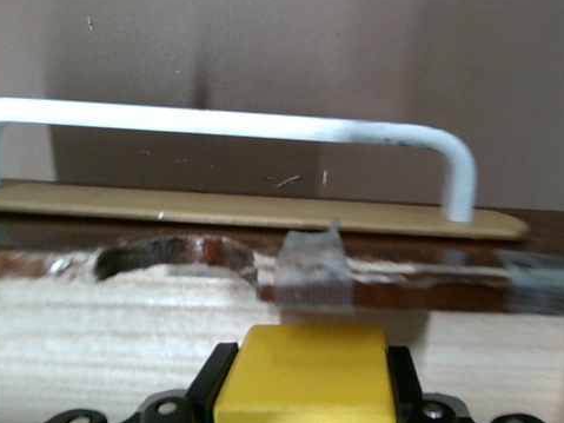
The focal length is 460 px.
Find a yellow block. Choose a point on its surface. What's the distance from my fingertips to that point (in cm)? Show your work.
Where the fingertips would meet: at (315, 370), depth: about 16.4 cm
Yellow block: at (304, 408), depth: about 11.8 cm
Ahead = object depth - fingertip depth = 11.8 - 16.4 = -4.6 cm
Right of the fingertips: about 0.0 cm
Down from the fingertips: about -0.7 cm
Straight-line distance = sqrt(ahead^2 + right^2 + down^2) = sqrt((-4.6)^2 + 0.0^2 + (-0.7)^2) = 4.7 cm
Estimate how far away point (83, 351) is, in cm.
18.7
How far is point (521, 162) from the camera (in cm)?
30.1
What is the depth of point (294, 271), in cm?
11.7
